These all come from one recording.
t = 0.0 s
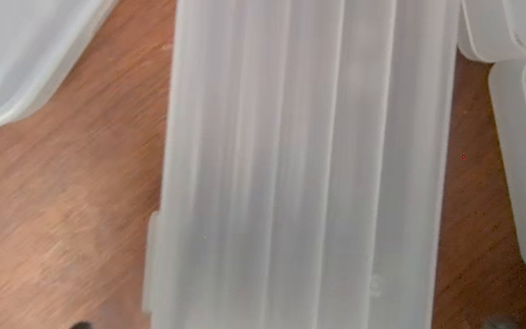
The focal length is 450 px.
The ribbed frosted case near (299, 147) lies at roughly 11 cm from the camera.
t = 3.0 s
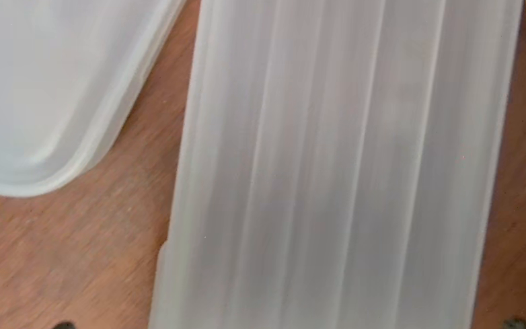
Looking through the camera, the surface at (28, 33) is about 12 cm away.
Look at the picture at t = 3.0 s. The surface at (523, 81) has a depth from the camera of 12 cm.
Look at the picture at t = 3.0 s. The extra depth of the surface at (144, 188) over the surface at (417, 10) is 4 cm.
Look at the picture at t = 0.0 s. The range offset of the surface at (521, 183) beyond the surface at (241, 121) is 3 cm.
